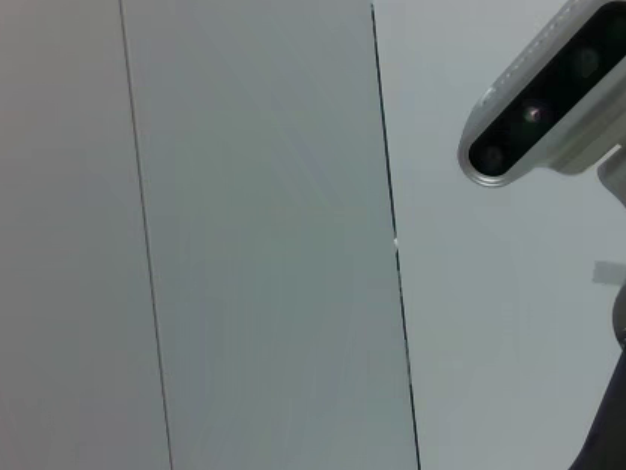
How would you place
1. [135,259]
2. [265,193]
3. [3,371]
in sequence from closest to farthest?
[3,371], [135,259], [265,193]

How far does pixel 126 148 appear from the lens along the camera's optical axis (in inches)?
21.46

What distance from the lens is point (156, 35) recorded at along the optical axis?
1.910 ft

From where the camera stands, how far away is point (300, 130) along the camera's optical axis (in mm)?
747

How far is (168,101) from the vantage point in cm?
58.8

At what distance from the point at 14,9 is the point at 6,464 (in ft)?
0.762

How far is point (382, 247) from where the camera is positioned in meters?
0.881

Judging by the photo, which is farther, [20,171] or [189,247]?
[189,247]

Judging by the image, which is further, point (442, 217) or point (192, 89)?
point (442, 217)

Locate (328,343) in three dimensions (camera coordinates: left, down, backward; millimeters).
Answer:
(-13, 91, -763)

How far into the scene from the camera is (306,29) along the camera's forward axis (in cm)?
77.3

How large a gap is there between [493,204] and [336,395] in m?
0.245

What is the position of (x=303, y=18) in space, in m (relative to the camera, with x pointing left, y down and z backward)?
(0.009, -0.179, -0.769)

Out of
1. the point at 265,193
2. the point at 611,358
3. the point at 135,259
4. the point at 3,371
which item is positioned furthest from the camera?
the point at 611,358

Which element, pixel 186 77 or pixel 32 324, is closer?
pixel 32 324

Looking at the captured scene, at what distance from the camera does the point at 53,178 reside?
1.594ft

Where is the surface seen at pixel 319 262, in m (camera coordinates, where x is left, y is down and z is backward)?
(-0.006, 0.023, -0.761)

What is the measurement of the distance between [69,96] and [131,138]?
0.054m

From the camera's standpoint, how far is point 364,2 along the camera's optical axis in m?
0.885

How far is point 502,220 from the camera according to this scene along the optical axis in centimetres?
86.8

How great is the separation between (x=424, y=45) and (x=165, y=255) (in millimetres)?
409

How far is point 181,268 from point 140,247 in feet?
0.148

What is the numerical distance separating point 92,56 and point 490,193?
457 mm
